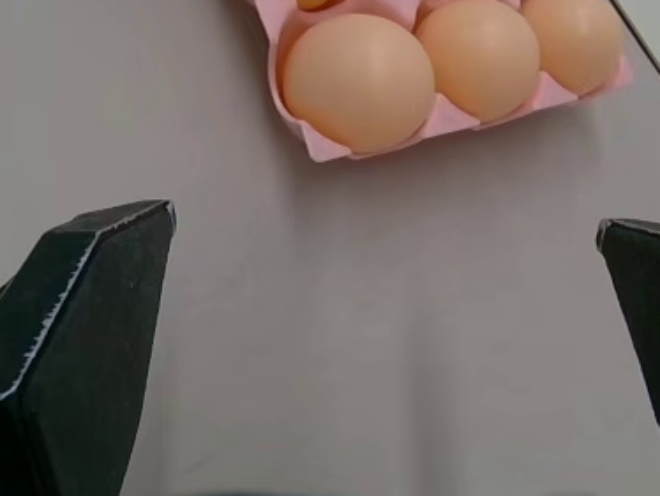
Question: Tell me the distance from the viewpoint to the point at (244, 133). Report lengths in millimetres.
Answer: 204 mm.

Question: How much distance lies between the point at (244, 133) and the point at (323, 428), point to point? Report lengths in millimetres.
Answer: 86 mm.

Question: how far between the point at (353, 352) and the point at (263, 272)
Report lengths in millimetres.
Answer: 32 mm.

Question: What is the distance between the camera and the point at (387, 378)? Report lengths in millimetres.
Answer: 193 mm.

